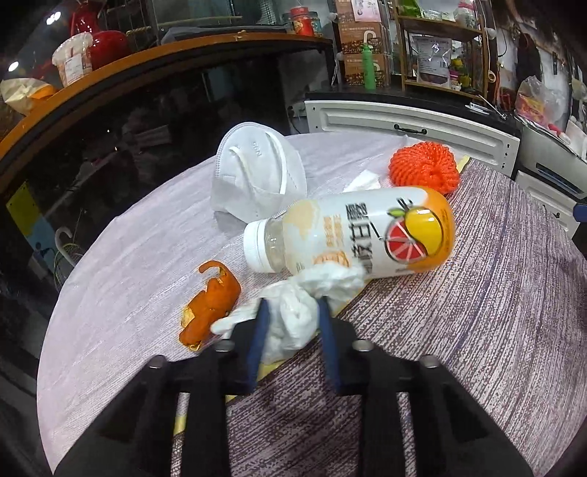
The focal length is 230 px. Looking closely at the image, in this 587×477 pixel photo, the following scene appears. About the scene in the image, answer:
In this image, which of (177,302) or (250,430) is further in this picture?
(177,302)

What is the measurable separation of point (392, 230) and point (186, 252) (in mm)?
197

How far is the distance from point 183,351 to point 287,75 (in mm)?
1379

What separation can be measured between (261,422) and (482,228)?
0.26 meters

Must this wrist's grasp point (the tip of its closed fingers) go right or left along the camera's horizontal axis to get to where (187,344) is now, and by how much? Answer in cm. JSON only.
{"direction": "left", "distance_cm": 7.3}

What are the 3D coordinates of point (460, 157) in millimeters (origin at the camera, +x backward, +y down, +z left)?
(-277, -148, -277)

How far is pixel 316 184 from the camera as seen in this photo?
0.26 metres

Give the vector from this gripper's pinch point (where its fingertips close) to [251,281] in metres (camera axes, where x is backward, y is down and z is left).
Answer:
(-0.048, -0.007, 0.034)

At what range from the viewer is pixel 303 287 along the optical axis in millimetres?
124

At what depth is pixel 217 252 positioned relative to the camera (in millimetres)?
210

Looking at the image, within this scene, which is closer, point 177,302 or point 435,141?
point 177,302

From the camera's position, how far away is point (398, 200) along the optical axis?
0.12 meters

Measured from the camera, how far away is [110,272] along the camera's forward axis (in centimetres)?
21.6

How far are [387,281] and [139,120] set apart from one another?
1651 millimetres

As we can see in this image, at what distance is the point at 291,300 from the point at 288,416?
72 millimetres

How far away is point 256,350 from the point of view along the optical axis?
8.1 cm

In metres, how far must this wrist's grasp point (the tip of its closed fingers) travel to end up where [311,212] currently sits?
0.06

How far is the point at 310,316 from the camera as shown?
11.5cm

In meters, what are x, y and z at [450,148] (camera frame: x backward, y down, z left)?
(-0.300, -0.173, -0.277)

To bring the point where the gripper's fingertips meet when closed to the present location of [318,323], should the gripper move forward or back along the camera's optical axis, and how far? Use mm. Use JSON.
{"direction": "back", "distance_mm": 19}

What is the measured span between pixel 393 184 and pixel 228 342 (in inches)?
9.57

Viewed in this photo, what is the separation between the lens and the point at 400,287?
15.2cm

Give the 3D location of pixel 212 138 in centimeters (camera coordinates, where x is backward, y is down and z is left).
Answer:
(-129.9, -71.3, 54.2)

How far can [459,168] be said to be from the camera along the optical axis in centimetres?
25.4

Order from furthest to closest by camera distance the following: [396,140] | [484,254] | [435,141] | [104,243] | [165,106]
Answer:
1. [165,106]
2. [435,141]
3. [396,140]
4. [104,243]
5. [484,254]

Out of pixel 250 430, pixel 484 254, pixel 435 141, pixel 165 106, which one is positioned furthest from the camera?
pixel 165 106

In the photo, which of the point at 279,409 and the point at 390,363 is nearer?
the point at 390,363
